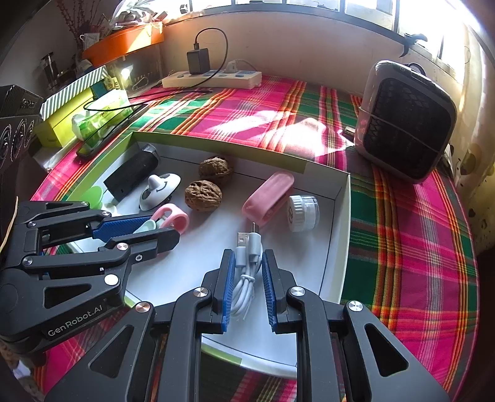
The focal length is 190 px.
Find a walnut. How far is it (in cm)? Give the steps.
Location: (203, 196)
Edge pixels: (185, 196), (221, 196)
Apparent span = 221 - 185 = 36 px
Physical span ≈ 2.9 cm
Depth = focal length × physical span / apparent span = 190 × 2.9 / 36 = 15.3 cm
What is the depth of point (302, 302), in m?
0.070
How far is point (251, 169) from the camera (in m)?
0.172
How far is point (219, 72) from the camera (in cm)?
36.2
